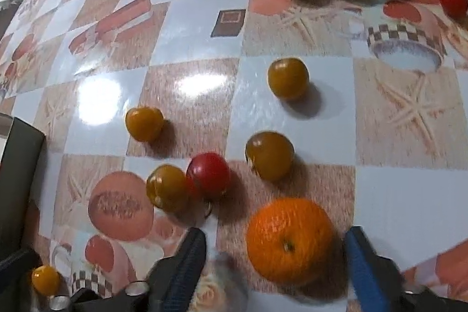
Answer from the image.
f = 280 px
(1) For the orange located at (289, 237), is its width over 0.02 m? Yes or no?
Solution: yes
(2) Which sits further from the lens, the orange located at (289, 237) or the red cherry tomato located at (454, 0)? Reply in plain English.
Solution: Farther: the red cherry tomato
